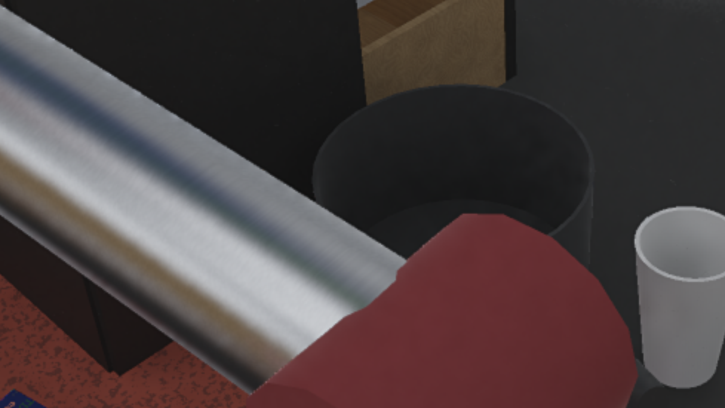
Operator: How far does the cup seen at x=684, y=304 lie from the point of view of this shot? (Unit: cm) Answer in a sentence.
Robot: It's roughly 92.5 cm from the lens.
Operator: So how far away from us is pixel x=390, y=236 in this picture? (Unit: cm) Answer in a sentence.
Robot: I'd estimate 112.4 cm.
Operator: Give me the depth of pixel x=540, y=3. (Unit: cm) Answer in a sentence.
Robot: That's 136.7 cm.
